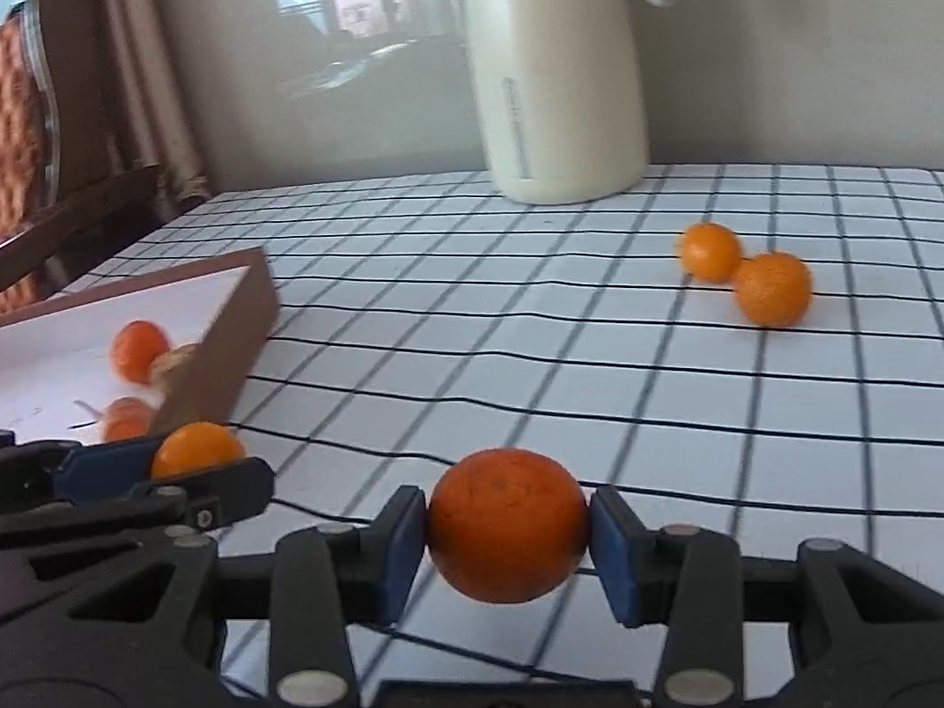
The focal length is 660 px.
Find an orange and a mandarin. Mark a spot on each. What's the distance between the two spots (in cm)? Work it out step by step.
Orange: pixel (506, 517), depth ≈ 12.4 cm
Mandarin: pixel (707, 251), depth ≈ 34.0 cm
Gap in the image plane ≈ 13.6 cm
Depth gap = 34.0 − 12.4 = 21.6 cm
Total distance = √(gap in the image plane² + depth gap²) = √(13.6² + 21.6²) = 25.5 cm
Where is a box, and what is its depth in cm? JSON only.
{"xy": [32, 370], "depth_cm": 40.9}
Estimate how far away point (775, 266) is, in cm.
29.1
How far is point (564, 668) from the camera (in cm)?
17.1
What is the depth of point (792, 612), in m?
0.08
